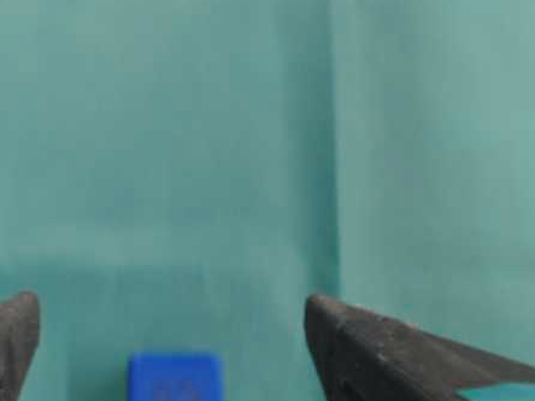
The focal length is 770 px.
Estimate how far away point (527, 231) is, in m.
0.380
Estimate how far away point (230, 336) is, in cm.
36.7
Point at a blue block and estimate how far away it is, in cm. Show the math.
Position in the image: (172, 399)
Opposite edges: (128, 397), (223, 397)
Size in the image = 223 - 128 = 95 px
Actual size ≈ 4.0 cm
Depth = focal length * actual size / size in the image = 770 * 4.0 / 95 = 32.4 cm
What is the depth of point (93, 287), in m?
0.371
